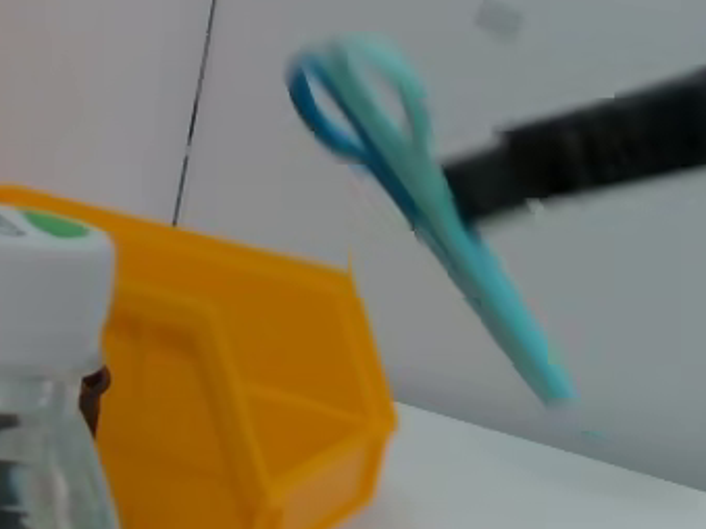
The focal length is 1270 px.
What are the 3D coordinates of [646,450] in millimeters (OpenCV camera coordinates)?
(190, 121, 816)

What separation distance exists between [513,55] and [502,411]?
23.6 centimetres

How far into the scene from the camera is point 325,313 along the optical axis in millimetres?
548

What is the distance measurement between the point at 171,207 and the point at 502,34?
10.29 inches

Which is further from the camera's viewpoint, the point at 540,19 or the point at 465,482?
the point at 540,19

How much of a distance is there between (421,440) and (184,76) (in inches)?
12.16

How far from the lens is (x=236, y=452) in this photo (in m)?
0.428

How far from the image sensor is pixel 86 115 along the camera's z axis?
0.765 meters

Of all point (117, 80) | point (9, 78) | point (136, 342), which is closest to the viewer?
point (136, 342)

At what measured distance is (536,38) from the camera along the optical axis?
82.5cm

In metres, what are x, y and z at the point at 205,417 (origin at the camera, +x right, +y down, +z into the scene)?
(-0.050, 0.052, 0.434)

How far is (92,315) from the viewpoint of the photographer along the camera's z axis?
0.178 meters

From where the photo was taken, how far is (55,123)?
734 millimetres

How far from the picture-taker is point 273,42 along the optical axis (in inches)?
34.59

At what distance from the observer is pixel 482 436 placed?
2.568 feet

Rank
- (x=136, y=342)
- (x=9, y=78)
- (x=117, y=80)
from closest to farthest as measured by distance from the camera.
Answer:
(x=136, y=342) → (x=9, y=78) → (x=117, y=80)

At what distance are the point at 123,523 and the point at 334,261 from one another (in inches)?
17.11

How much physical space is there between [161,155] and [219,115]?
0.053 meters

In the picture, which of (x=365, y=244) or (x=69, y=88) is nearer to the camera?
(x=69, y=88)

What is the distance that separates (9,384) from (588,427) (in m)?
0.690

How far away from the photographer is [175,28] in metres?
0.850

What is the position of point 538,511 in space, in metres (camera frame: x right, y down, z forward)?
(0.097, 0.130, 0.661)

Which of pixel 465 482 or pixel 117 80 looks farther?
pixel 117 80
